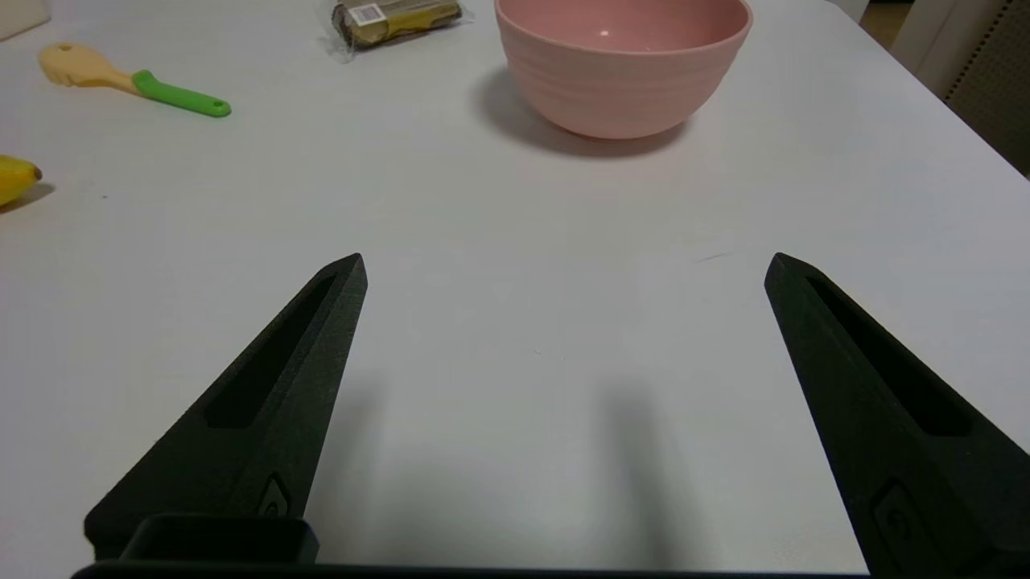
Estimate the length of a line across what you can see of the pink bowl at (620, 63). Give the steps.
True size ~ 12.2 cm
Edge pixels: (510, 69), (727, 69)
Size in pixels = 727 - 510 = 217 px
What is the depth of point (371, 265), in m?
0.258
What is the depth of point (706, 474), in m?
0.185
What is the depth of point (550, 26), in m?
0.356
